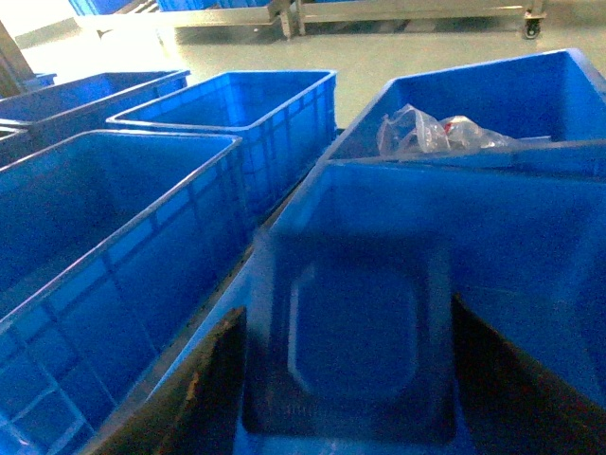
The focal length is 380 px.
Let me know whether the spot at 258,407 is farther from the camera than 40 millimeters. -> Yes.
Say the depth of the spot at 115,132. Measure in millimeters. Tell me briefly. -> Depth: 636 millimeters.
what is distance of the spot at 53,421 to the camera
Measure in millimeters. Tell me briefly. -> Maybe 326 millimeters.
Is the spot at 344,182 more in the foreground than the spot at 26,387? -> No.
